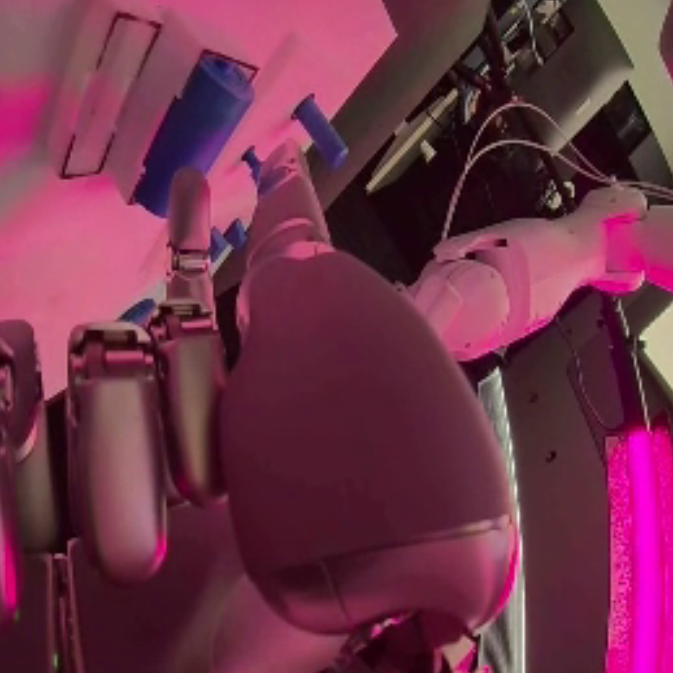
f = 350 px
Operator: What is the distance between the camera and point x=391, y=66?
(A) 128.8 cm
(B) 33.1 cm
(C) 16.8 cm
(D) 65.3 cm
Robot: (B) 33.1 cm
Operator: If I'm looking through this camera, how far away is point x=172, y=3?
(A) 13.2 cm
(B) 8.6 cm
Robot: (B) 8.6 cm
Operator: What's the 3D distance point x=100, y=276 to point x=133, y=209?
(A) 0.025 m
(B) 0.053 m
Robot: (B) 0.053 m
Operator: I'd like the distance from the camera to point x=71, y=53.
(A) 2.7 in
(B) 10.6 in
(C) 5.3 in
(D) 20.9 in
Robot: (A) 2.7 in
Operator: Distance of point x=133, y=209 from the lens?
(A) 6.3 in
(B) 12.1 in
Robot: (A) 6.3 in
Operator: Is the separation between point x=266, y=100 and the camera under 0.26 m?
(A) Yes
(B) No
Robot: (A) Yes
